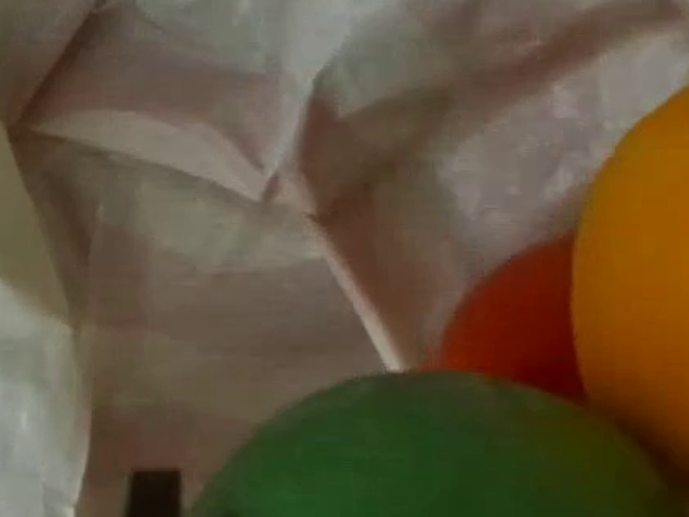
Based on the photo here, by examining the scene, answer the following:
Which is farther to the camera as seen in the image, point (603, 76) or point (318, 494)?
point (603, 76)

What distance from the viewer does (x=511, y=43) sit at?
215 millimetres

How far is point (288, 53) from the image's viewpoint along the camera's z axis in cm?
22.2

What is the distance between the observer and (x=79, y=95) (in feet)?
0.763

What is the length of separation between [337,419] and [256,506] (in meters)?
0.016

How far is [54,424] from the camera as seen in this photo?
0.187 metres

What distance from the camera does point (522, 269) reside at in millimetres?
219

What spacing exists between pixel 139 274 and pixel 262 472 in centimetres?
12.2

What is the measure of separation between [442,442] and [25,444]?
0.078 meters

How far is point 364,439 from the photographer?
140 mm

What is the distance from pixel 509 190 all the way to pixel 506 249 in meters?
0.011

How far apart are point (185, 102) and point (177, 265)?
0.130 feet

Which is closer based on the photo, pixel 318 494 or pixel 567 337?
pixel 318 494

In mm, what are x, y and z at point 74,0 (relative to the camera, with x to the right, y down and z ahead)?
(-50, -47, 221)

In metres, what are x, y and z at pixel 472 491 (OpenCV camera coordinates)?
(0.014, 0.026, 0.133)

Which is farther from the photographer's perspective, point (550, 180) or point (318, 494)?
point (550, 180)

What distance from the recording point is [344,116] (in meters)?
0.225

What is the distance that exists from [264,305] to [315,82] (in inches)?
2.12

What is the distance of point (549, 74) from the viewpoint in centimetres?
21.7

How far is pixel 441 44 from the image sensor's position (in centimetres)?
21.5

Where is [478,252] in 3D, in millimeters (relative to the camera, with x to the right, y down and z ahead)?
(25, -1, 231)
